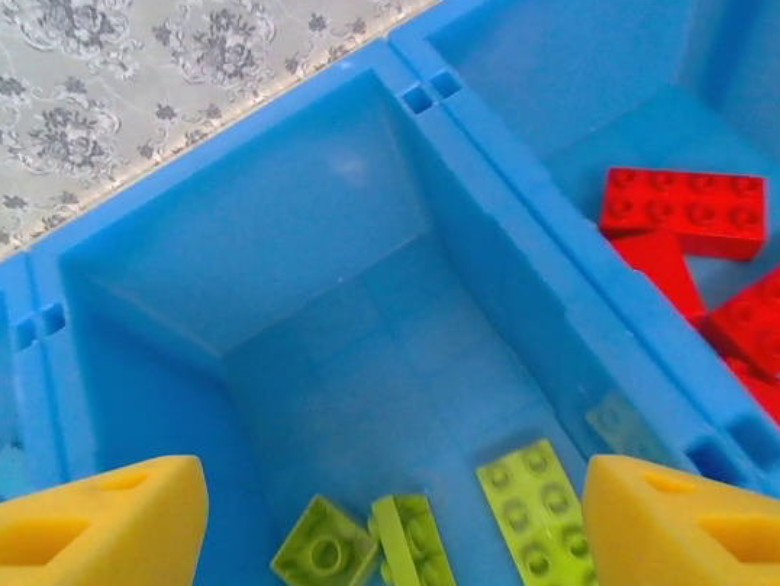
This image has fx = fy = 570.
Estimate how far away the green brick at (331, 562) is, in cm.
21.5
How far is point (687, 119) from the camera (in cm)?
28.3
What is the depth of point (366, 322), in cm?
27.9
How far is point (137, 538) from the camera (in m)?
0.070
